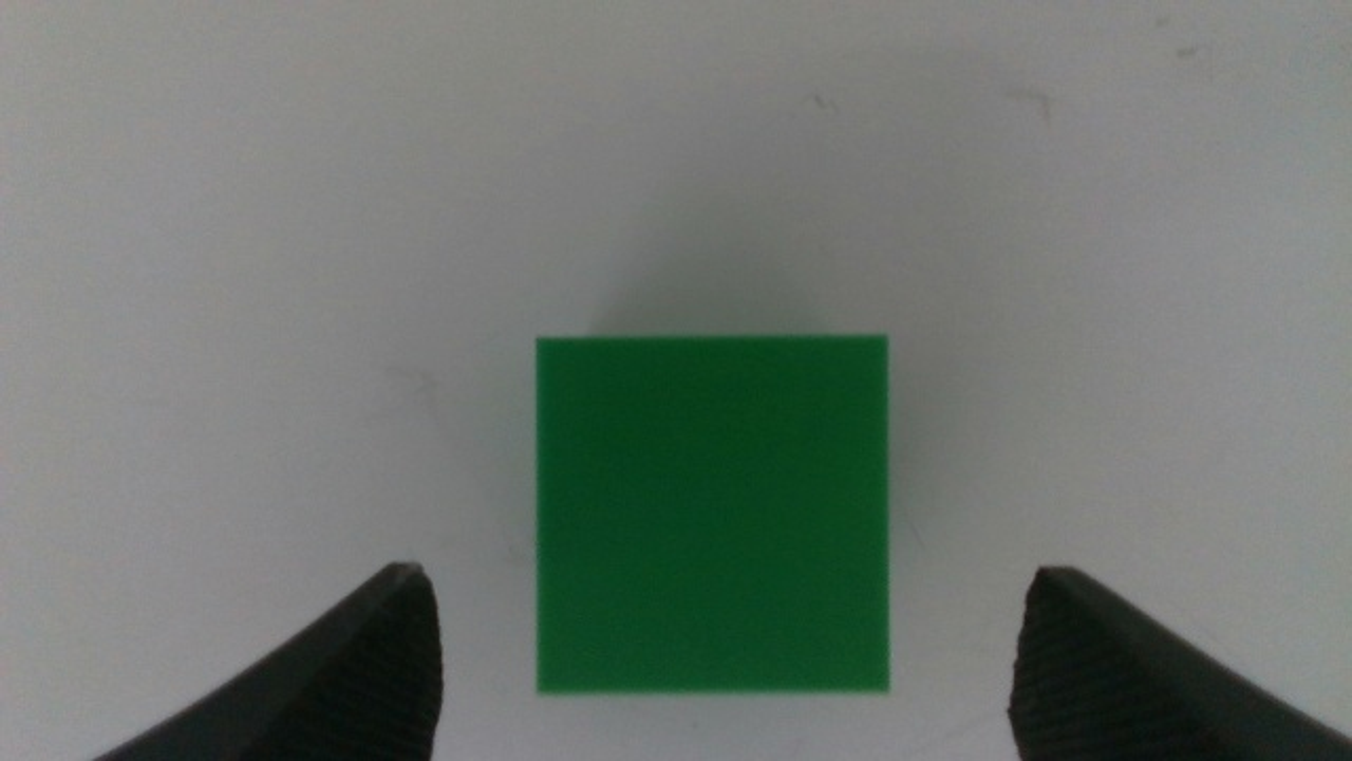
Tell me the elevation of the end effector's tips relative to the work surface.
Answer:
6.4 cm
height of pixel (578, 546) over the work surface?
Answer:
4.2 cm
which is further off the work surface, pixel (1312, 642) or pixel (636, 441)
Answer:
pixel (636, 441)
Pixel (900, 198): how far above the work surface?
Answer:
0.0 cm
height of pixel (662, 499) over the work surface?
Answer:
4.4 cm
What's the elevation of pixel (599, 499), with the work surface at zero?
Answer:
4.3 cm
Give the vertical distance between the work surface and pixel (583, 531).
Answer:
4.2 cm
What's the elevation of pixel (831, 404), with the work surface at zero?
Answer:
3.8 cm
